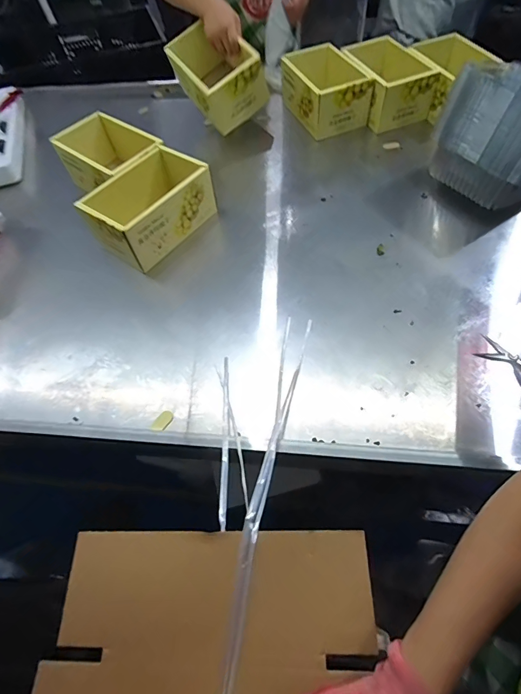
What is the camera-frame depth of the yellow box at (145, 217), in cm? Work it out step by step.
Opposite edges: (102, 243), (208, 166)
Real size across the view ≈ 26.5 cm
Apparent size = √((208 − 102)² + (243 − 166)²) = 131 px
Focal length ≈ 360 px
Depth = focal length × real size / apparent size = 360 × 26.5 / 131 = 72.8 cm
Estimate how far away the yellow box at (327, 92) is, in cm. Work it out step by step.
Opposite edges: (325, 43), (325, 139)
Real size across the view ≈ 24.3 cm
Apparent size = 139 − 43 = 96 px
Depth = focal length × real size / apparent size = 360 × 24.3 / 96 = 91.1 cm
